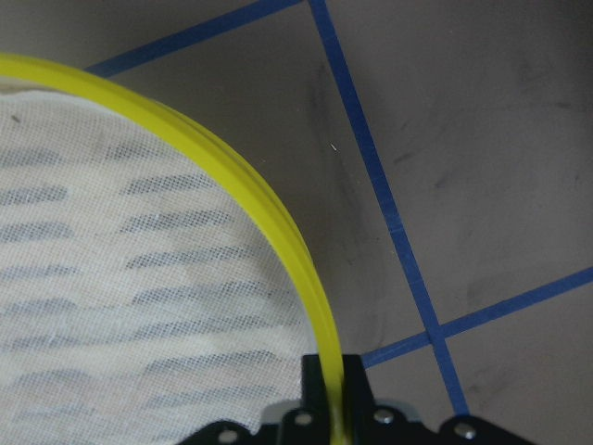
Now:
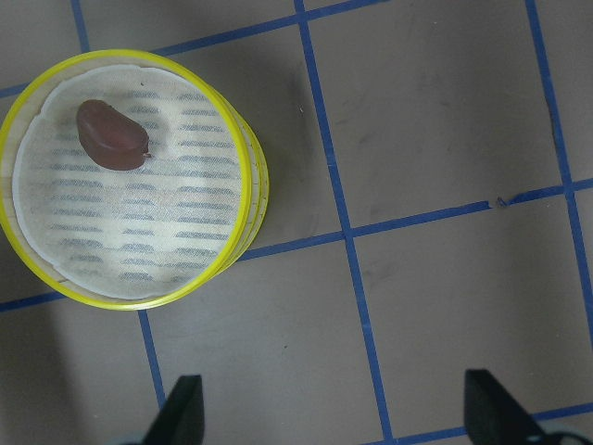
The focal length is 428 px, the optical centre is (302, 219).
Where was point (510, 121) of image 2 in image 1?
out of view
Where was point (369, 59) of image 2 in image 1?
[435, 47]
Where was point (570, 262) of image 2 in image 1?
out of view
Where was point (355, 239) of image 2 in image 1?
[448, 341]
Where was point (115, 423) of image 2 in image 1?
out of view
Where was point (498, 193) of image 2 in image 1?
out of view
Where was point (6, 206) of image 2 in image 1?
out of view
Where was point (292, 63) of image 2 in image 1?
[307, 70]
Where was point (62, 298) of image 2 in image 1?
out of view
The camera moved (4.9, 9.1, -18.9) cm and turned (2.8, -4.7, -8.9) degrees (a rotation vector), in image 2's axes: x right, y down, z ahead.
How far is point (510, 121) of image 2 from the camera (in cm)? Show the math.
In image 1: out of view, so can't triangulate
Depth ≈ 45.1 cm
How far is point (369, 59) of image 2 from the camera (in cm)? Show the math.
In image 1: (435, 47)
Lens distortion: small
With the camera's turn undone = (435, 47) rotated by (-2.8, 4.7, 8.9) degrees = (496, 91)
Parallax in x = 496 − 369 = 127 px
Pixels from centre = 496 − 302 = 194 px
Depth = (focal length × move right − pixels from centre × move ahead) / parallax = (428 × 4.9 − 194 × (-18.9)) / 127 = (2097.2 − (-3666.6)) / 127 = 5763.8 / 127 = 45.4 cm
